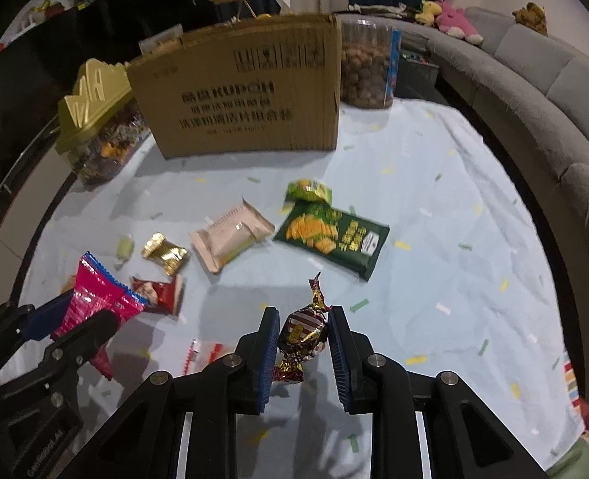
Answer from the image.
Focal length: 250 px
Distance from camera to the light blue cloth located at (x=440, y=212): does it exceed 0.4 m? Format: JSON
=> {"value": false}
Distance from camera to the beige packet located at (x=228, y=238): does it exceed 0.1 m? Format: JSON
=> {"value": true}
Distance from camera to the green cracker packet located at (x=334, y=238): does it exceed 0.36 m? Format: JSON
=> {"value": false}
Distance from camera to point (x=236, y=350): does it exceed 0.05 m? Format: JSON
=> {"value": true}
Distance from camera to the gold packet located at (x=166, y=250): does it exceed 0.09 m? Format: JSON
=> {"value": true}
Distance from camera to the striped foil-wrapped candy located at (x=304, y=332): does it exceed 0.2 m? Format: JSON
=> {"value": false}
